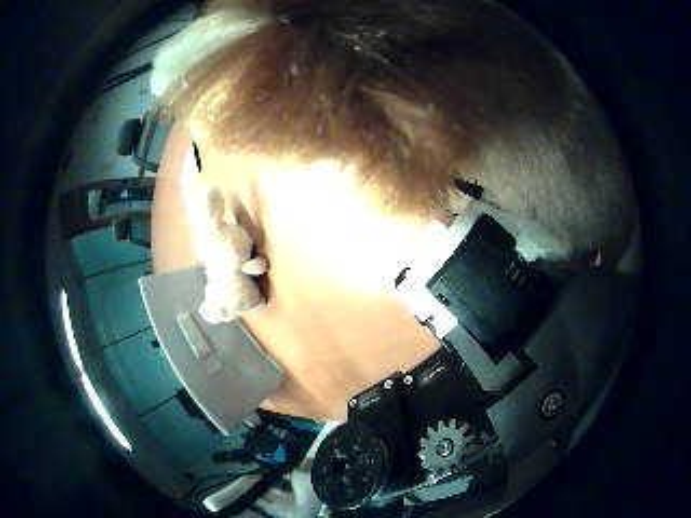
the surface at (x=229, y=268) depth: 177 millimeters.
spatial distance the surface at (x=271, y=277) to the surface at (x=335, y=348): 135 millimeters.
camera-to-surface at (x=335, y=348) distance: 198 millimeters.
